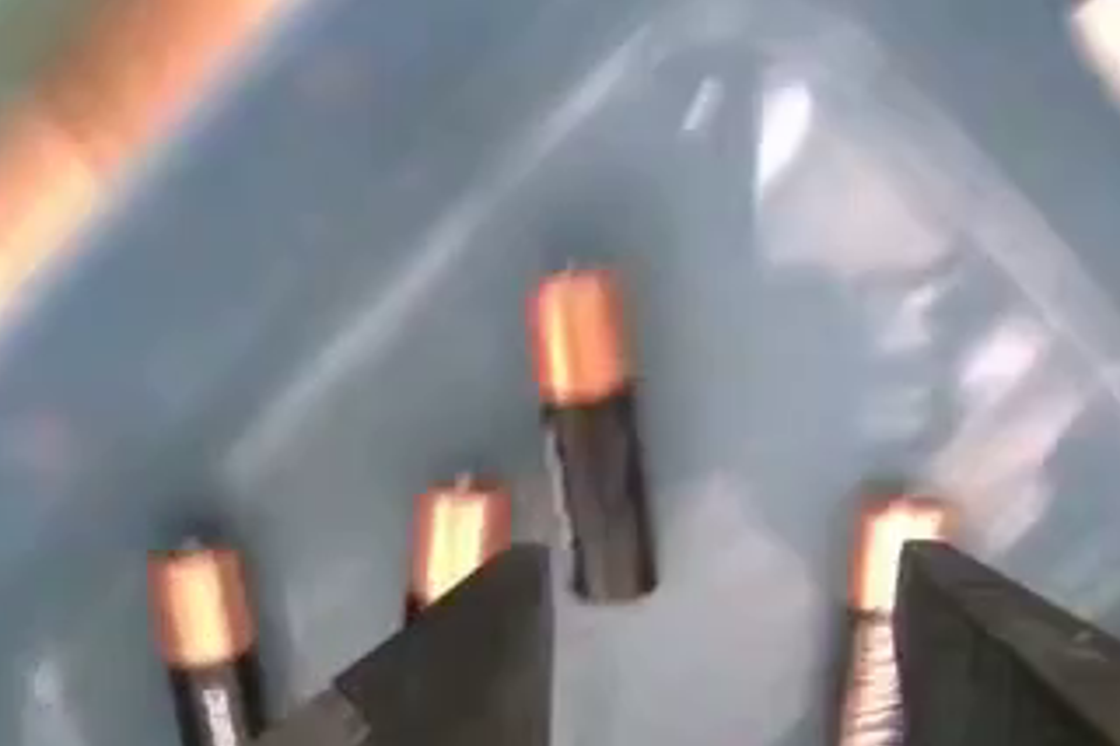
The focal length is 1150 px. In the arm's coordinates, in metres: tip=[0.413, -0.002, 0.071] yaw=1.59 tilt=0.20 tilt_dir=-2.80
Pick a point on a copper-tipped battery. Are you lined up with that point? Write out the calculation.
Copper-tipped battery: pixel (582, 362)
Where the gripper would land: (706, 453)
Gap right in the picture ≈ -0.019 m
Gap up in the picture ≈ 0.015 m
Picture right, in the arm's axes = (cos(yaw), sin(yaw)) = (cos(1.59), sin(1.59)) = (-0.019, 1.000)
Picture up, in the arm's axes = (-sin(yaw), cos(yaw)) = (-1.000, -0.019)
Move = gap right × picture right + gap up × picture up = -0.019 × (-0.019, 1.000) + 0.015 × (-1.000, -0.019) = (-0.015, -0.019) m
Goal = tip + move = (0.413, -0.002) + (-0.015, -0.019) = (0.398, -0.021) m
Length of the move = √((-0.015)² + (-0.019)²) = 0.024 m
Lined up (within 0.02 m)? 0.024 ≥ 0.02, so no
